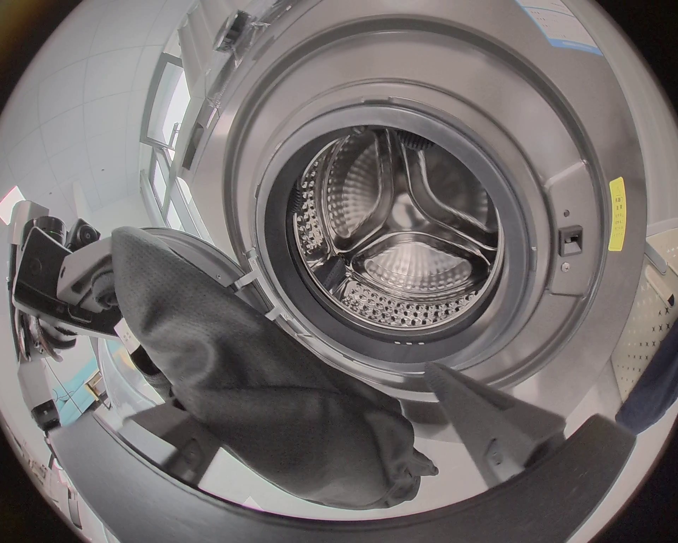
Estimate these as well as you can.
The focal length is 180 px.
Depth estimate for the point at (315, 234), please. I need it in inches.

20.3 in

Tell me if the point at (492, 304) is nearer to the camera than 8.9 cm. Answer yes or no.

No

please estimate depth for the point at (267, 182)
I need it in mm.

186 mm

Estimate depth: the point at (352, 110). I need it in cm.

11.0 cm

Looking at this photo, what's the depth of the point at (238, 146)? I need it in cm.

18.5 cm

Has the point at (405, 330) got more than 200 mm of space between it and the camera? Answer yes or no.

Yes

